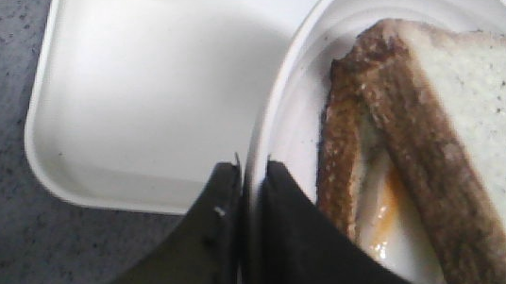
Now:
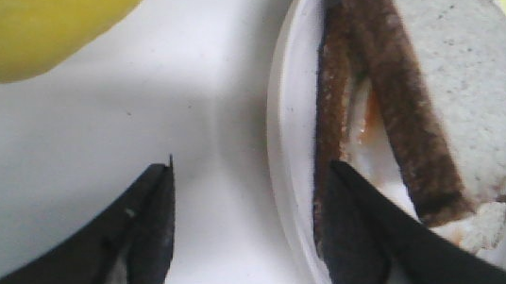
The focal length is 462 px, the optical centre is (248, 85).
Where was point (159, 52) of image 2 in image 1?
[192, 13]
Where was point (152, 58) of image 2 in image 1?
[188, 15]
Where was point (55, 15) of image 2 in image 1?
out of view
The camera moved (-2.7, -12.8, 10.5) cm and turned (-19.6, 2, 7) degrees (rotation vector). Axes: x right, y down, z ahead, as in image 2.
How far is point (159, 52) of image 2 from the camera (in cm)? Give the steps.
Same point in image 1: (192, 13)
Lens distortion: small
Corrected for the turn = (192, 13) rotated by (19.6, -2, -7) degrees = (148, -156)
Parallax in y = -156 - 52 = -208 px
Pixels from centre = -156 - 85 = -241 px
Depth = (focal length · move down - pixels from centre · move ahead) / parallax = (462 · (-12.8) - (-241) · 10.5) / (-208) = (-5913.6 - (-2530.5)) / (-208) = -3383.1 / (-208) = 16.3 cm
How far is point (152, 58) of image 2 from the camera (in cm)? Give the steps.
Same point in image 1: (188, 15)
Lens distortion: small
Corrected for the turn = (188, 15) rotated by (19.6, -2, -7) degrees = (144, -153)
Parallax in y = -153 - 58 = -211 px
Pixels from centre = -153 - 85 = -238 px
Depth = (focal length · move down - pixels from centre · move ahead) / parallax = (462 · (-12.8) - (-238) · 10.5) / (-211) = (-5913.6 - (-2499)) / (-211) = -3414.6 / (-211) = 16.2 cm
